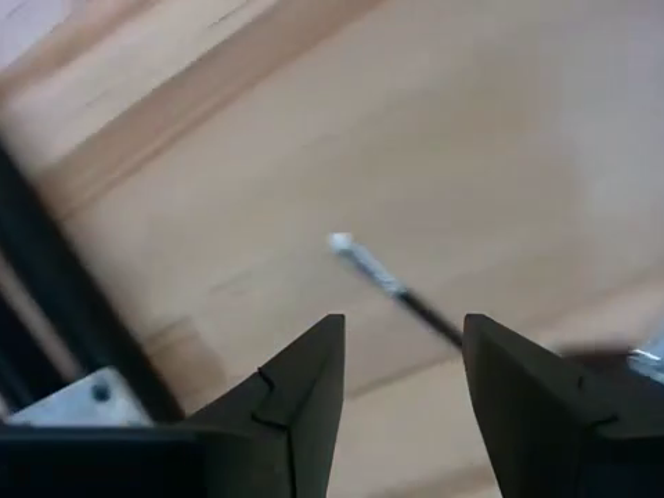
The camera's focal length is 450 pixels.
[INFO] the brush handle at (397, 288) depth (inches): 7.9
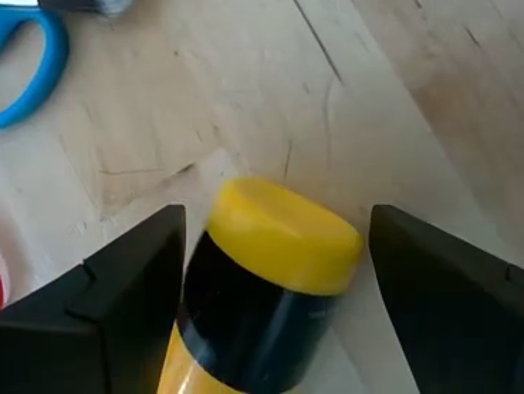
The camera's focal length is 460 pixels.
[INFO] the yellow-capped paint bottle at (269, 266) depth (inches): 3.6
